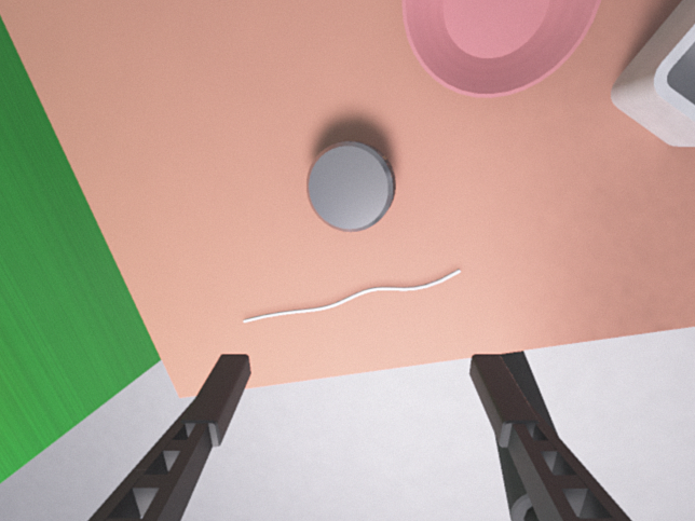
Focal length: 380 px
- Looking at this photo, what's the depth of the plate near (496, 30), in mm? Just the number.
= 321
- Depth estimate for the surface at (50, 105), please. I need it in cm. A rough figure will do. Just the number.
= 45
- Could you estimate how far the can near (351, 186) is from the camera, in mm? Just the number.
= 356
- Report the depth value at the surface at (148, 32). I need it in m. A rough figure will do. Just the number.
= 0.40
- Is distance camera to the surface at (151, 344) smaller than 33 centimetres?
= Nope.
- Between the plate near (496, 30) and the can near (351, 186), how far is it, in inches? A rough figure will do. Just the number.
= 7
